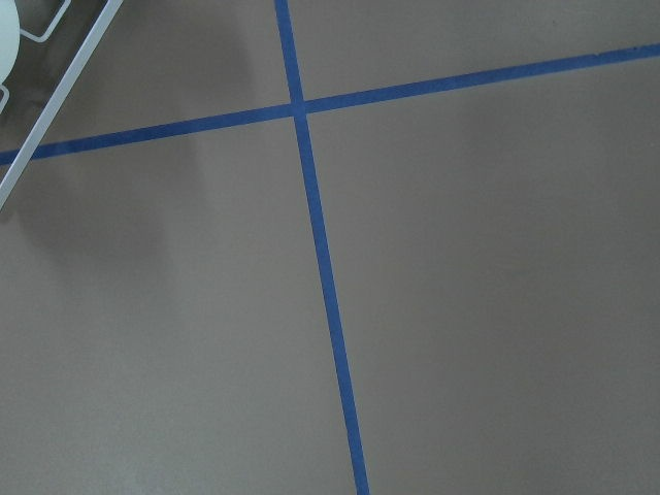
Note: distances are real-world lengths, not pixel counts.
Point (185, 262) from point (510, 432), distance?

29.4 cm

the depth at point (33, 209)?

36.9 cm

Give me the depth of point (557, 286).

38.0 cm

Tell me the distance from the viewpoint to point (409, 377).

38.3 cm

